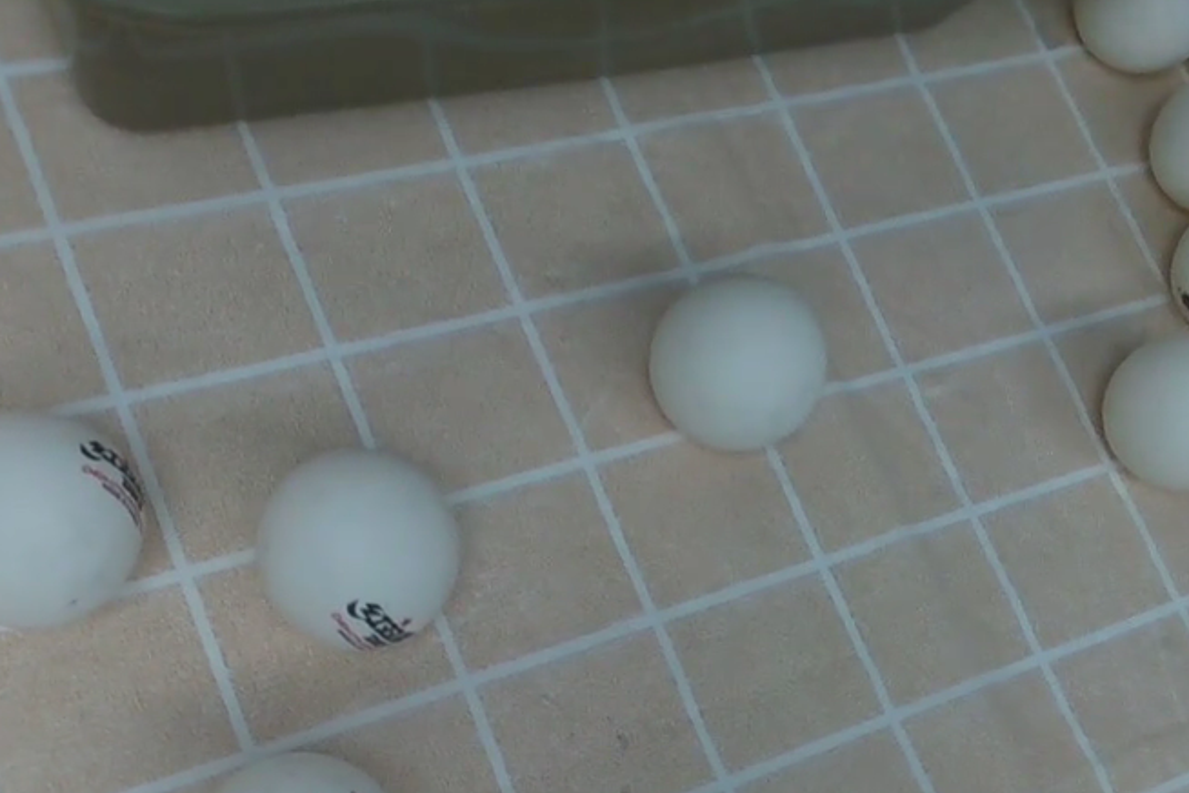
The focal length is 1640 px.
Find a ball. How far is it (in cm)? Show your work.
Location: (24, 515)
Edge pixels: (27, 415), (27, 626)
Span in the image = 626 - 415 = 211 px
True span ≈ 3.8 cm
Depth = focal length * true span / span in the image = 1640 * 3.8 / 211 = 29.5 cm
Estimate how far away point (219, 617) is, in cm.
33.4
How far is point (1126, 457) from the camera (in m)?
0.429
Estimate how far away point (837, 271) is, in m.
0.426
